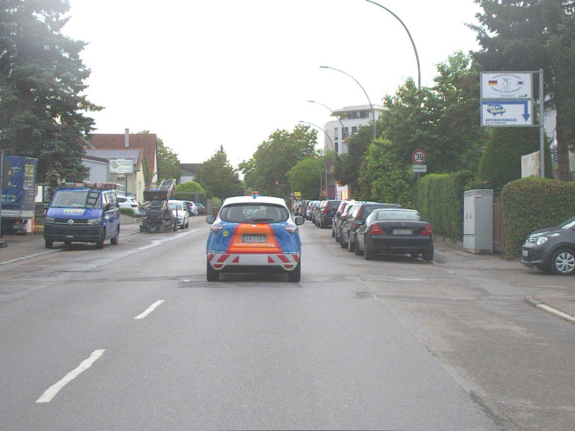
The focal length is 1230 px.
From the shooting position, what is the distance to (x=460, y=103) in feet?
162

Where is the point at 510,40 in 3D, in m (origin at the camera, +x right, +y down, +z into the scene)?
(6.73, -5.25, 37.02)

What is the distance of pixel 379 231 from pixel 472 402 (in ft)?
69.1

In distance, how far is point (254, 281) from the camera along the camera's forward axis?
2186 cm

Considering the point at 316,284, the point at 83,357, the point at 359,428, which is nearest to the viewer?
the point at 359,428

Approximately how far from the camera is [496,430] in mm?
8140

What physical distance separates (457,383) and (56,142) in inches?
1640

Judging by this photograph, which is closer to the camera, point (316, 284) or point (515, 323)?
point (515, 323)

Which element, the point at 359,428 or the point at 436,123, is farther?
the point at 436,123

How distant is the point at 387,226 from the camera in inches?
1185

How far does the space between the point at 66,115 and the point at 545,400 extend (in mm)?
43984

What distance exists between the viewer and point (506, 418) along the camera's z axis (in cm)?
878

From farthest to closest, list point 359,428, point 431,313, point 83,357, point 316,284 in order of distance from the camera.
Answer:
point 316,284
point 431,313
point 83,357
point 359,428

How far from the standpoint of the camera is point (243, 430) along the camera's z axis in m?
8.05

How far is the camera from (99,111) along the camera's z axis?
171 ft

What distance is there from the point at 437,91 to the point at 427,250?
20.2 meters

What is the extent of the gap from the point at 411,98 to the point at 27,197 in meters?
16.4

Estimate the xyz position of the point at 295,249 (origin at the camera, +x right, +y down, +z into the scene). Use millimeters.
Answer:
(143, 581, 21325)

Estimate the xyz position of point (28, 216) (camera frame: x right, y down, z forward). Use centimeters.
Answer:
(-911, 5, 4341)

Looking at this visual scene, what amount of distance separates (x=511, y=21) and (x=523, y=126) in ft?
28.2

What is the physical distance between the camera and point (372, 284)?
22000 millimetres

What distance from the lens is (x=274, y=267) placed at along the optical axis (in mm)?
21270

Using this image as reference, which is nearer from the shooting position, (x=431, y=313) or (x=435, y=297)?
(x=431, y=313)
